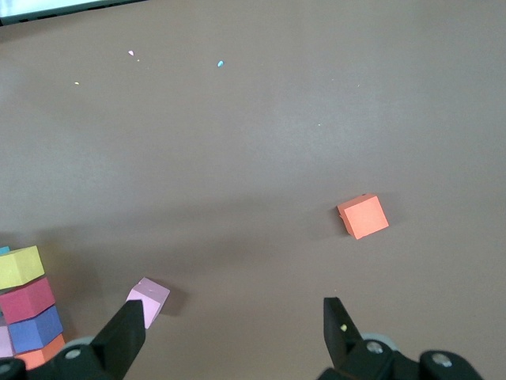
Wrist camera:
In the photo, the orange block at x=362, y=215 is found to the right of the gripper.
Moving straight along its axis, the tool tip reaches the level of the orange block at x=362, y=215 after 0.369 metres.
